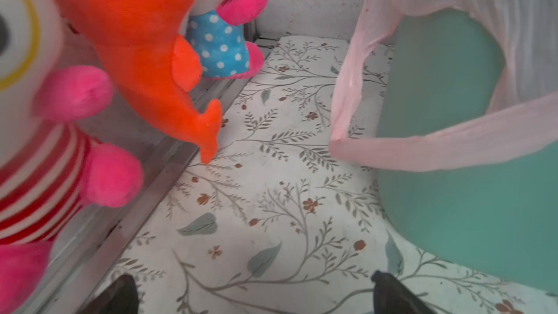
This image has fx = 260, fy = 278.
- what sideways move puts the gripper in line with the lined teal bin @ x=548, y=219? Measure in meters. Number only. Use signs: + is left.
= -0.145
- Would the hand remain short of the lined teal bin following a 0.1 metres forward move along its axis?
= no
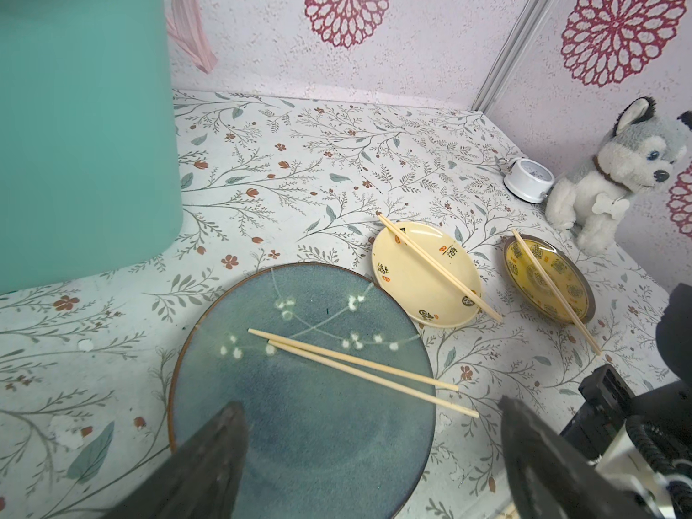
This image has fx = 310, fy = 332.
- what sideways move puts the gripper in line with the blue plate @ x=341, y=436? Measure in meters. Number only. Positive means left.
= +0.033
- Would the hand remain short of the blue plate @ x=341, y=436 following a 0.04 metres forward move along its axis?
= yes
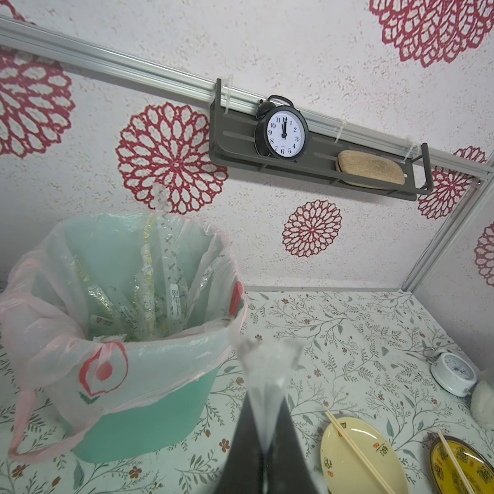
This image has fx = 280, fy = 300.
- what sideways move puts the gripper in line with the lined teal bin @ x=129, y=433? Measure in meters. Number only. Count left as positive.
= +0.174
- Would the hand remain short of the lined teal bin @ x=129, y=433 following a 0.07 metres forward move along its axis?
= yes
